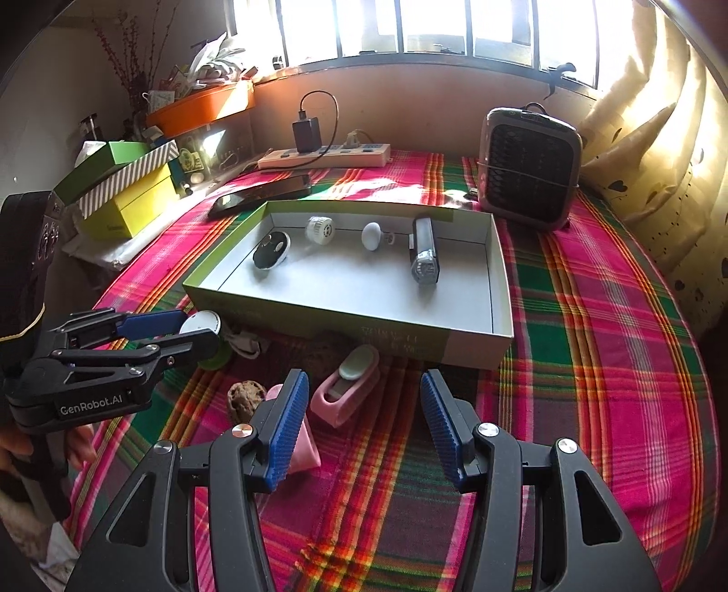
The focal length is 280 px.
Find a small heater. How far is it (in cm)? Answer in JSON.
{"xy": [529, 161], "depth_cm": 22.9}
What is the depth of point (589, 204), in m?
0.345
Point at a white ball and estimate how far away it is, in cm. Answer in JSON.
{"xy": [372, 233], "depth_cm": 24.6}
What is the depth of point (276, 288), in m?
0.236
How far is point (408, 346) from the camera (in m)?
0.164
